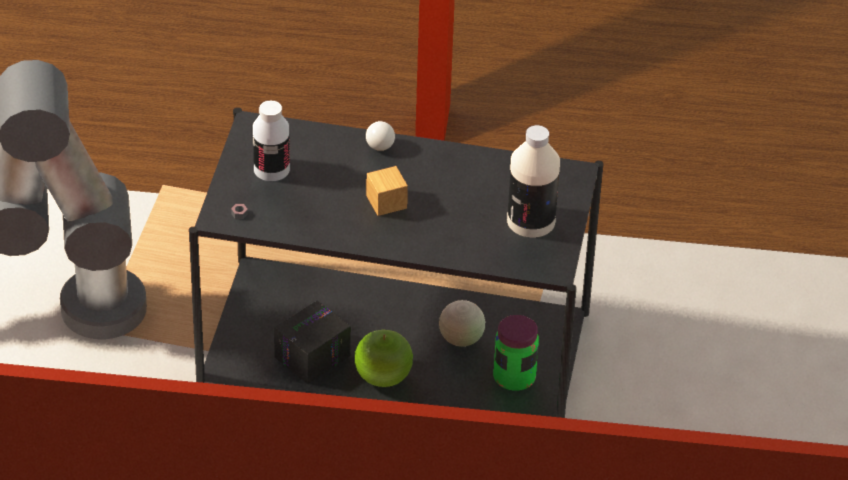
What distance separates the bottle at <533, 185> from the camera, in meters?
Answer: I'd estimate 3.6 m.
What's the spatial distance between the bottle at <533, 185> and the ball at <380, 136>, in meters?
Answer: Roughly 0.3 m.
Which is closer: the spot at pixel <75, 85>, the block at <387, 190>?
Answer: The closer one is the block at <387, 190>.
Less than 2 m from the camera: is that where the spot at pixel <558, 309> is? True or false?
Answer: False
